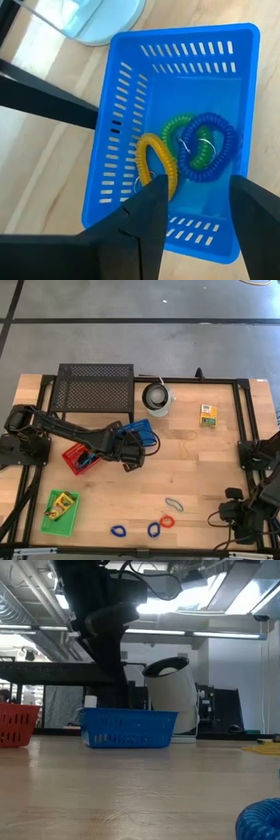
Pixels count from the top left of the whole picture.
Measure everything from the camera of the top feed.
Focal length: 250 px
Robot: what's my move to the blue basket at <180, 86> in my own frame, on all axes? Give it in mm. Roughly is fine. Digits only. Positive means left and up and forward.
(5, 25, 142)
